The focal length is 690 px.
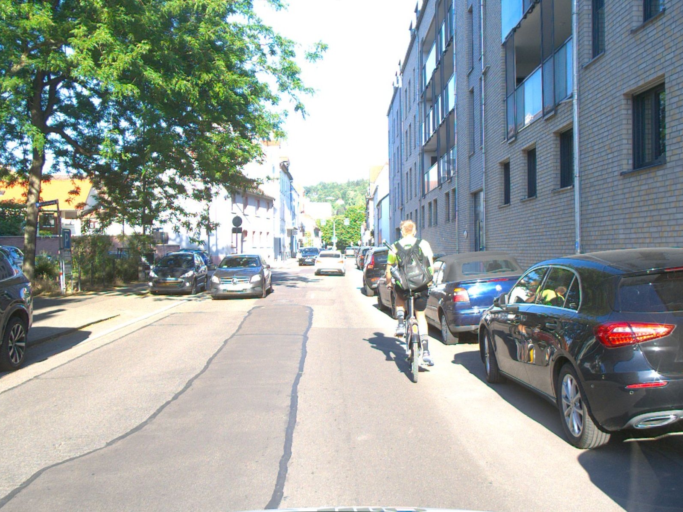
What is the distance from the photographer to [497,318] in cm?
788

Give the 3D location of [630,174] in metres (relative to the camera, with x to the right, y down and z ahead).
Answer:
(4.77, -1.29, 11.43)

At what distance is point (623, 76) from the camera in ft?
38.1

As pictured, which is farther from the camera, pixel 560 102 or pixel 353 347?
pixel 560 102

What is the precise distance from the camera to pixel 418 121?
1615 inches

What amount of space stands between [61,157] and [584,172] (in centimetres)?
2105

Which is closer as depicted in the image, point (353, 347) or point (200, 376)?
point (200, 376)

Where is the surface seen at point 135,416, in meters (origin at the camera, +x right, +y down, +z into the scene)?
(-2.04, 1.52, 6.80)

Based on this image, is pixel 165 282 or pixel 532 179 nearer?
pixel 532 179

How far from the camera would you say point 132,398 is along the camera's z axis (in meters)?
7.58

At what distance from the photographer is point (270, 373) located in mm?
8676

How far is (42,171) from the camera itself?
24.6 m

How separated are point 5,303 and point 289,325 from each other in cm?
580

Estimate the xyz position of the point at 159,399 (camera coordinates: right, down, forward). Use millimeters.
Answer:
(-1972, 1483, 7470)

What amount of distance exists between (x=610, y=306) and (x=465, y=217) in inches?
845

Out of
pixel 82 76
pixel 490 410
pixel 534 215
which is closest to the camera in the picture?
pixel 490 410

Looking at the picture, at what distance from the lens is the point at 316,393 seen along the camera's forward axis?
24.8 ft

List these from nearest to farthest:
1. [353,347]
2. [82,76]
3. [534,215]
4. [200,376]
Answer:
1. [200,376]
2. [353,347]
3. [82,76]
4. [534,215]

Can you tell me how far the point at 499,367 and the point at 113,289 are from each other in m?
21.4

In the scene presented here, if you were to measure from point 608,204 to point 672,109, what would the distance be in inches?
101

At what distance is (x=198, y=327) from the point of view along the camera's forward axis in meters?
14.7

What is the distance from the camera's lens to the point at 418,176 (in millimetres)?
41240

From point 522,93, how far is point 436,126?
15113 millimetres
